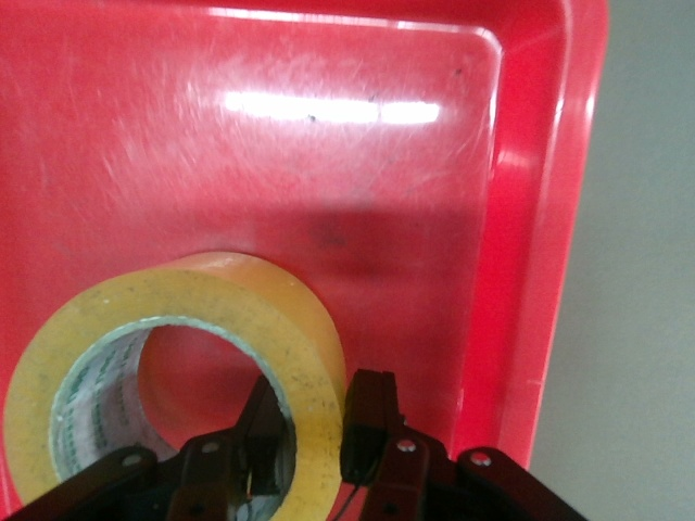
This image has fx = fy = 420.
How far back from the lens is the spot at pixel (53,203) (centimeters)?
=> 17.3 centimetres.
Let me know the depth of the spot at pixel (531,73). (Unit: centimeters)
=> 14.9 centimetres.
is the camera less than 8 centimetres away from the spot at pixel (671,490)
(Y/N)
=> N.
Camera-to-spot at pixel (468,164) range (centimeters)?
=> 16.8 centimetres.
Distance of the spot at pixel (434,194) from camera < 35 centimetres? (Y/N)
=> Y.
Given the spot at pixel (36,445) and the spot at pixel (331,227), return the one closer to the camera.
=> The spot at pixel (36,445).
